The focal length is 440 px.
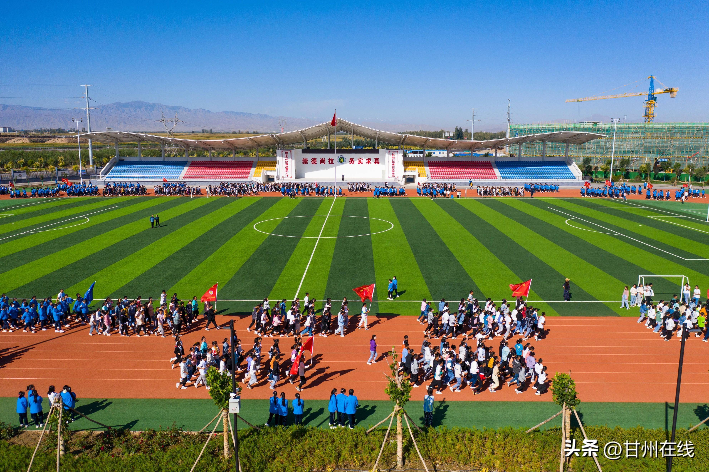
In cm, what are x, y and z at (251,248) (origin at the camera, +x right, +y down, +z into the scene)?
(-782, 95, 3309)

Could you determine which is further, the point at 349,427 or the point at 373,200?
the point at 373,200

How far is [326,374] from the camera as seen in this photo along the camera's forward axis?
16281 millimetres

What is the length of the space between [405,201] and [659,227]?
27.2m

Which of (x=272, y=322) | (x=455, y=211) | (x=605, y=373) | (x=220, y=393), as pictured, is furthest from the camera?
(x=455, y=211)

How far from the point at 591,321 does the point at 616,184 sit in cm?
6335

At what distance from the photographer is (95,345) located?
736 inches

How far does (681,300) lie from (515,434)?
1598 centimetres

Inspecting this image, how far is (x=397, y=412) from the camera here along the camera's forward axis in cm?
1109

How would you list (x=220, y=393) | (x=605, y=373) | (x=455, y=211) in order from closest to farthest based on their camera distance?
(x=220, y=393) < (x=605, y=373) < (x=455, y=211)

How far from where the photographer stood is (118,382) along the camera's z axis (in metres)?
15.6

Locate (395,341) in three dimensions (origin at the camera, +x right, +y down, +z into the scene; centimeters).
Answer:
(178, 454, 1888)

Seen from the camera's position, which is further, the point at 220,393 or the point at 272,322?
the point at 272,322

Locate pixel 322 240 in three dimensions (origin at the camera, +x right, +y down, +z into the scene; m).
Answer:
(-2.59, 0.35, 35.44)

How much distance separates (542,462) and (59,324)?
20.3 meters

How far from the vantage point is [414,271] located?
28.1m

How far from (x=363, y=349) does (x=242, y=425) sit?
6.30 meters

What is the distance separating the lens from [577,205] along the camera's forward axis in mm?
52469

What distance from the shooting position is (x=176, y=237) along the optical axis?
36344 mm

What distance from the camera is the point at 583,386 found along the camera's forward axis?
15.2 m

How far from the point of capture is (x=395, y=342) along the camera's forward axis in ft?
61.5

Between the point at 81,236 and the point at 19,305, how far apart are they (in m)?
17.8

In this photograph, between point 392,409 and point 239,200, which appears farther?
point 239,200
